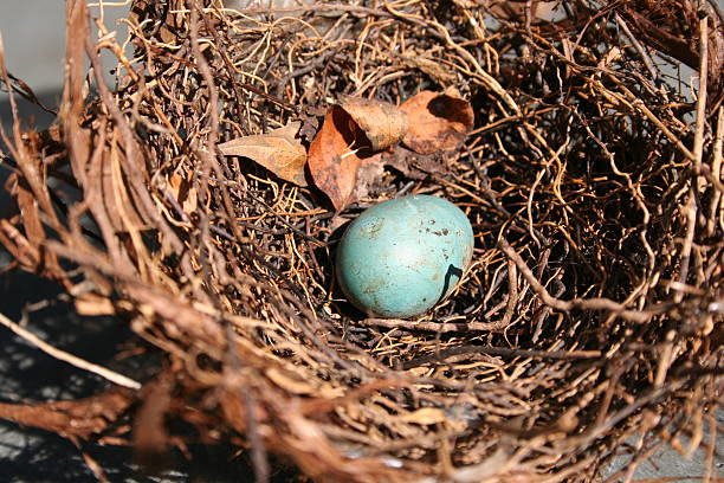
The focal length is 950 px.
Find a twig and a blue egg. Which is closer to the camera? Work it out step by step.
Twig: pixel (696, 156), depth ≈ 16.9 cm
Blue egg: pixel (403, 256), depth ≈ 18.9 cm
Compare the depths: 16.9 < 18.9
Closer to the camera: twig
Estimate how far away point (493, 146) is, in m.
0.222
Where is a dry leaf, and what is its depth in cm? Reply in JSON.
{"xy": [351, 145], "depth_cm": 21.0}
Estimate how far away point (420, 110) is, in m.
0.219
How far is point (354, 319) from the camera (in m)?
0.208
